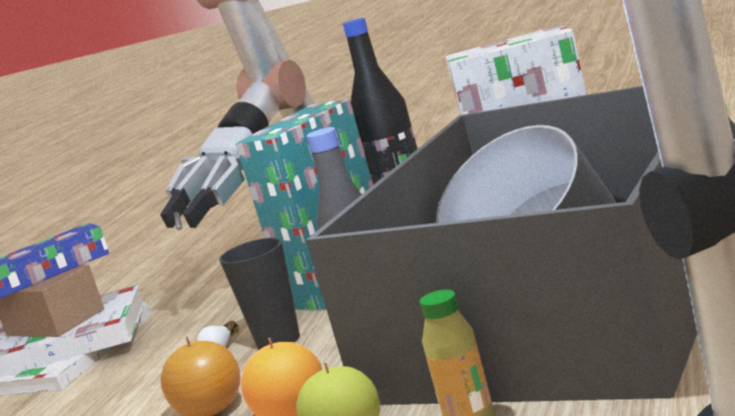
Along the camera's viewing axis, the cup near (263, 289) is 3.9 ft out.
The camera is separated from the box near (52, 305) by 4.4 ft.
In the real scene, the box near (52, 305) and the cup near (263, 289) are separated by 1.0 ft, point to point.
Comparing the spot at (214, 182) with the bottle near (453, 358), the nearer to the camera is the bottle near (453, 358).
Going straight from the bulb near (219, 333) to the bottle near (453, 358) covers 1.4 ft.
